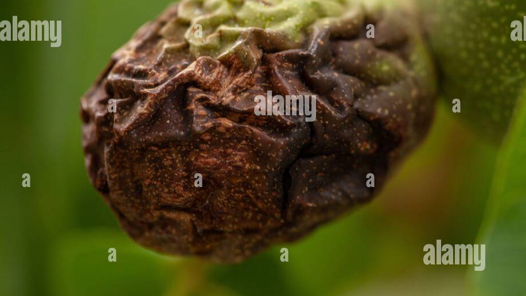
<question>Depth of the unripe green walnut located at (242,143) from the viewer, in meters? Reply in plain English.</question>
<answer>The camera sees the unripe green walnut located at (242,143) at a depth of 0.143m.</answer>
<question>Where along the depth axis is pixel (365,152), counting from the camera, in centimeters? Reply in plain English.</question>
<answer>The distance from the camera to pixel (365,152) is 15.0cm.</answer>
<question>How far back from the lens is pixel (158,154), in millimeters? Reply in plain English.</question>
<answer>The estimated depth of pixel (158,154) from the camera is 144mm.</answer>
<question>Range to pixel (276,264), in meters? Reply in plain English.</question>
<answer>The range from the camera to pixel (276,264) is 0.204m.</answer>
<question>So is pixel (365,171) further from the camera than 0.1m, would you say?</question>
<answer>Yes.</answer>
